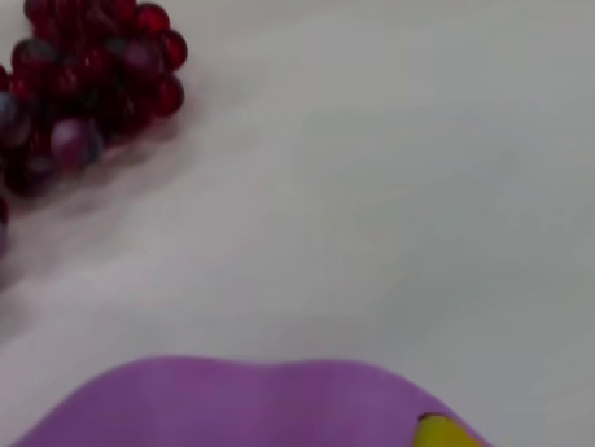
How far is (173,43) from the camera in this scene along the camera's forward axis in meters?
0.346

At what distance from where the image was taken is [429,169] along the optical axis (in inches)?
14.10

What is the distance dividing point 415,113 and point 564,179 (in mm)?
76

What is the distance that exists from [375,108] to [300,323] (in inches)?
4.99

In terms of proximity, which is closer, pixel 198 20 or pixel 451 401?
pixel 451 401

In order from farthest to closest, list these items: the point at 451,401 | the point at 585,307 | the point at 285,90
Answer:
1. the point at 285,90
2. the point at 585,307
3. the point at 451,401

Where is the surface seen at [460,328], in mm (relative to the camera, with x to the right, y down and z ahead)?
(65, 42, 308)

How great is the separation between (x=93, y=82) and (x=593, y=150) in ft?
0.760

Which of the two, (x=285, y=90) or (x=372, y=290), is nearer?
(x=372, y=290)

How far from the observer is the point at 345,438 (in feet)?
0.782

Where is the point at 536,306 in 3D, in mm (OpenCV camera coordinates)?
(97, 34, 319)

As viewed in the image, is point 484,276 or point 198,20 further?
point 198,20

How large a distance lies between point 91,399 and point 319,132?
0.600 feet

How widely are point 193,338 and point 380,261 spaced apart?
3.32 inches

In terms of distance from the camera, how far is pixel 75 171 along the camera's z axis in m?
0.332

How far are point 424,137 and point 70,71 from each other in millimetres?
161

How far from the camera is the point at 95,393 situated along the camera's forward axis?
0.221 metres

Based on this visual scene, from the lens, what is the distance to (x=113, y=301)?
0.976ft

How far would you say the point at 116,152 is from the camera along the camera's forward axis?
13.45 inches

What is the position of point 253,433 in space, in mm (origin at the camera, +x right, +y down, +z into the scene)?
(-13, 64, 236)

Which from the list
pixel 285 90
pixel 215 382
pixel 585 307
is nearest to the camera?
pixel 215 382

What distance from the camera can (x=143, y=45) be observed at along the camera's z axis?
32.9cm

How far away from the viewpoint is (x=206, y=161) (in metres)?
0.345
